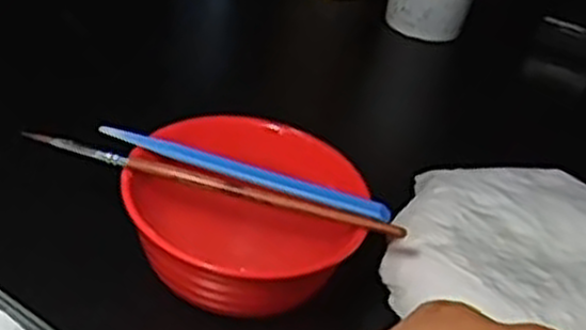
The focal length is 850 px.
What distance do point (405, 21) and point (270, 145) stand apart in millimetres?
255

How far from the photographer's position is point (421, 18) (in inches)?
25.22

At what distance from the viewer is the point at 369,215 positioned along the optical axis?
385 millimetres

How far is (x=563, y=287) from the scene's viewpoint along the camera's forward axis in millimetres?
395

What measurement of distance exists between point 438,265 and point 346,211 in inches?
1.93

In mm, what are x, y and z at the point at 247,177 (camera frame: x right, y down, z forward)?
(-21, 6, 393)

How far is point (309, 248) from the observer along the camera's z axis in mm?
380

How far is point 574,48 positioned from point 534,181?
0.228 metres

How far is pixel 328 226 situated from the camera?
0.380m

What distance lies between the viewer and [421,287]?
398 millimetres

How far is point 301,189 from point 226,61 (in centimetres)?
36.3

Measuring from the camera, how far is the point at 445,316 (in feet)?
0.703

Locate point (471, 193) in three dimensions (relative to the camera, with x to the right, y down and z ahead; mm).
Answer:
(84, 13, 437)

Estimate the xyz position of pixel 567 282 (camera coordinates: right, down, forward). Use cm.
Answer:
(11.5, 4.9, 39.8)

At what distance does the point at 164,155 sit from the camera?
0.399m

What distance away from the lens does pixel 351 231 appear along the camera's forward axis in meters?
0.378

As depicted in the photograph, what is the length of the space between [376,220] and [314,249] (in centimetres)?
2.9
